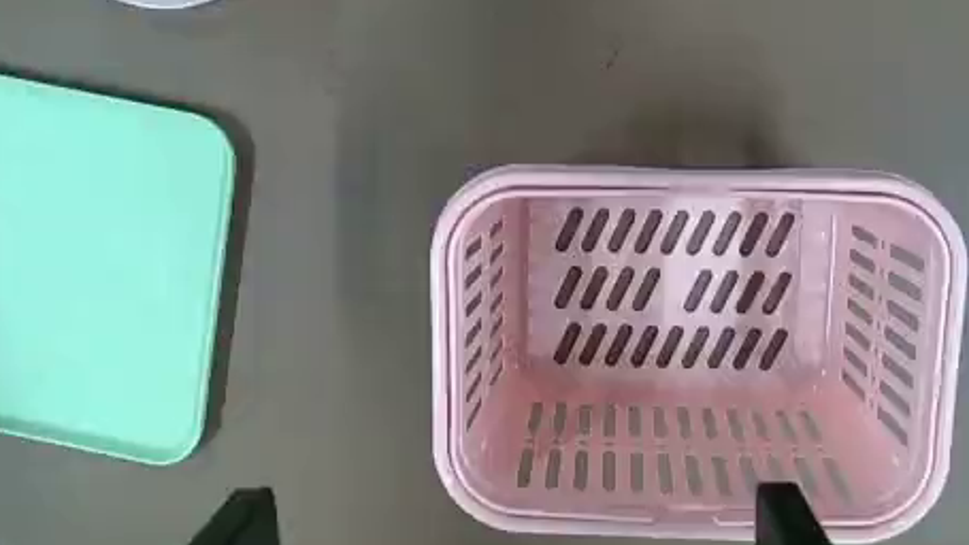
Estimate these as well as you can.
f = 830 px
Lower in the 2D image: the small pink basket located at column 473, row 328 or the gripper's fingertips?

the gripper's fingertips

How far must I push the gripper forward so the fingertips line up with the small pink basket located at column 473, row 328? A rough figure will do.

~32 centimeters

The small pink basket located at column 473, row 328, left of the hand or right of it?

left

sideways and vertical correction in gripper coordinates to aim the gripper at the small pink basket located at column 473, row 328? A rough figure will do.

left by 5 centimeters, down by 6 centimeters

